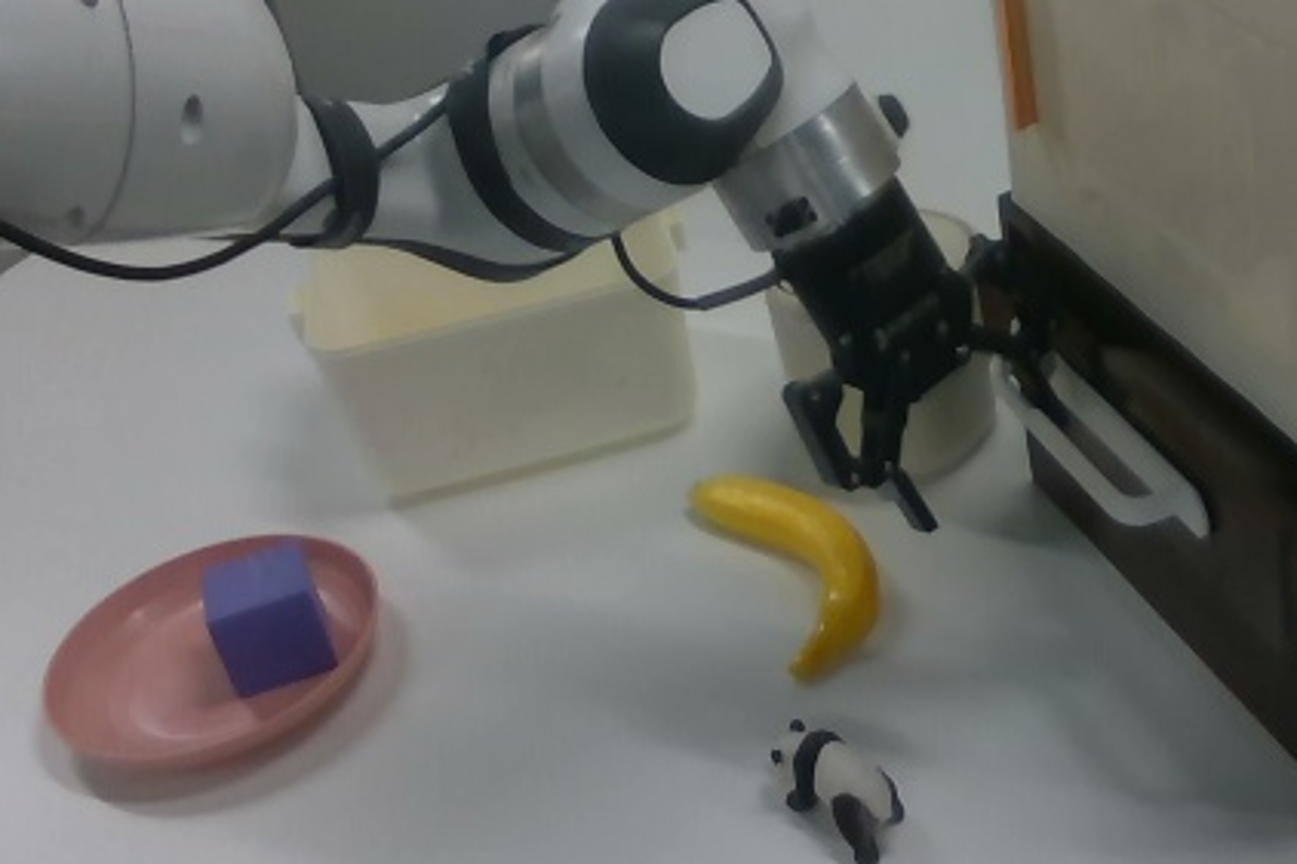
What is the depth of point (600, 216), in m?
0.827
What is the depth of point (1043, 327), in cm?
97.1
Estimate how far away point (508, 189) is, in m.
0.821
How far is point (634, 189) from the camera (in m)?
0.803
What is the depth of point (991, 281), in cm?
96.3
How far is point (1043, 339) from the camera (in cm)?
97.8
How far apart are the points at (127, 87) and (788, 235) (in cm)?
35.2
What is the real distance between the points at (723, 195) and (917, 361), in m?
0.130
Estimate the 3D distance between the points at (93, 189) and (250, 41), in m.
0.073
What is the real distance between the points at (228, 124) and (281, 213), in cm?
14.0
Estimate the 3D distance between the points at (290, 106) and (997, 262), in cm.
40.2
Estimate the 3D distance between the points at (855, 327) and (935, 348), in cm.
5.2
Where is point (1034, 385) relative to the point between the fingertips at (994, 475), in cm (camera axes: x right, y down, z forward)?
2.1, -4.7, 0.2
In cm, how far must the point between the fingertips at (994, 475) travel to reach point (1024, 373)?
5.6
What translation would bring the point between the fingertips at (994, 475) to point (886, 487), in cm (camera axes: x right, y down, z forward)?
-5.6, 0.4, -3.4
